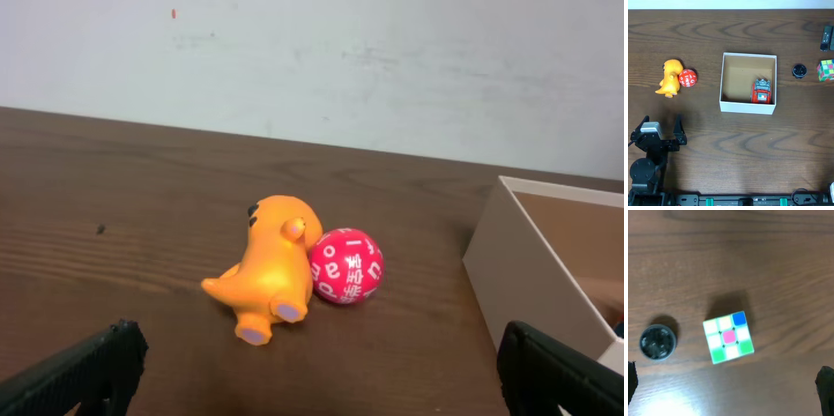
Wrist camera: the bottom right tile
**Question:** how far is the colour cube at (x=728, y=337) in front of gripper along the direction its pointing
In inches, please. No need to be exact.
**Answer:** 5in.

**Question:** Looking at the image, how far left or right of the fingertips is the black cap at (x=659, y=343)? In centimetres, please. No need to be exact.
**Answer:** Left 9cm.

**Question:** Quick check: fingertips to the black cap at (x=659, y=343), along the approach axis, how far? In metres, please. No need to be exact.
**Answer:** 0.16m.

